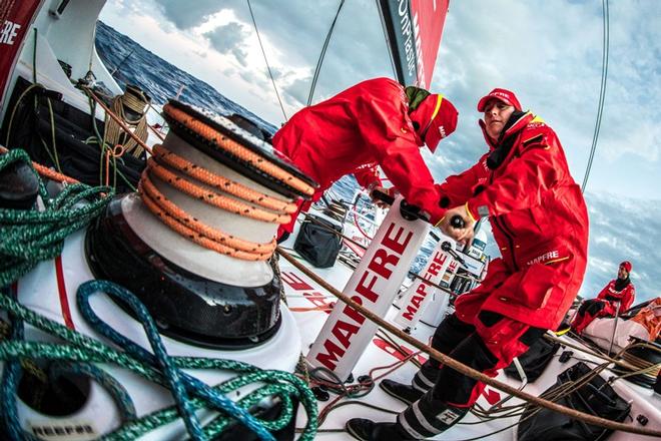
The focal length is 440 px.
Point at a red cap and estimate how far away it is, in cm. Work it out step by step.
Location: (435, 119)
Endpoints: (430, 149), (439, 94)
Size in the image = sqrt((439 - 430)**2 + (149 - 94)**2) = 56 px
Physical size ~ 22.6 cm
Distance from the camera = focal length * physical size / size in the image = 440 * 22.6 / 56 = 177.6 cm
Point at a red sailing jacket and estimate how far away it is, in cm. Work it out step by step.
Location: (527, 223)
Endpoints: (513, 114), (545, 327)
Size in the image = sqrt((545 - 513)**2 + (327 - 114)**2) = 215 px
Physical size ~ 78.1 cm
Distance from the camera = focal length * physical size / size in the image = 440 * 78.1 / 215 = 159.8 cm
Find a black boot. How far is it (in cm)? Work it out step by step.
Location: (401, 391)
Endpoints: (379, 383), (420, 398)
Size in the image = sqrt((420 - 379)**2 + (398 - 383)**2) = 44 px
Physical size ~ 20.1 cm
Distance from the camera = focal length * physical size / size in the image = 440 * 20.1 / 44 = 201.0 cm
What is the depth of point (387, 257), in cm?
167.7
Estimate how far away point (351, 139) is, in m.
1.77
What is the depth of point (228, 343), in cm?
77.0
